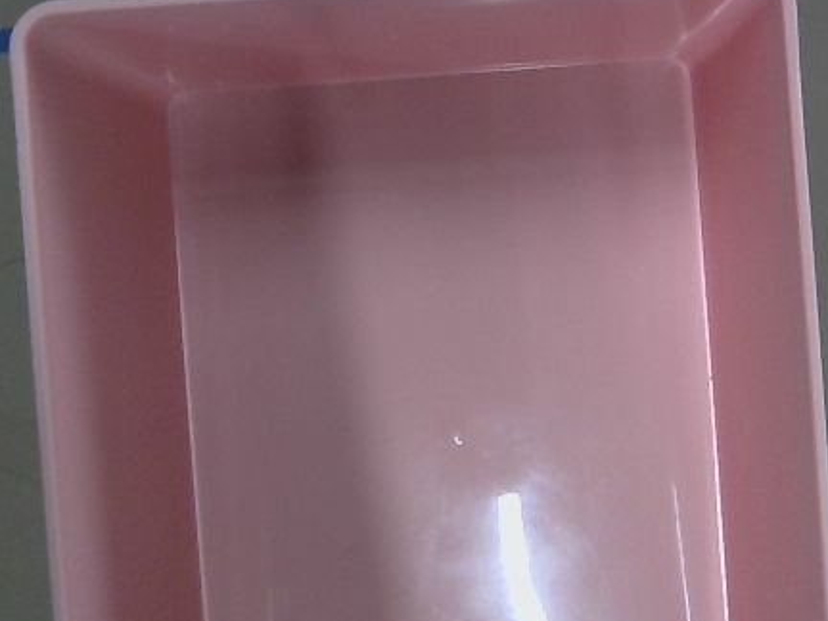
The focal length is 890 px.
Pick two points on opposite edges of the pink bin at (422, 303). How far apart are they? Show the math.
Actual span ≈ 24.5 cm
Opposite edges: (36, 384), (814, 330)
Span in the image = √((814 − 36)² + (384 − 330)²) = 780 px
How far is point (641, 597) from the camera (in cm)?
38.0
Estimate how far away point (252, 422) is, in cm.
37.7
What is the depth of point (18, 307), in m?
0.379
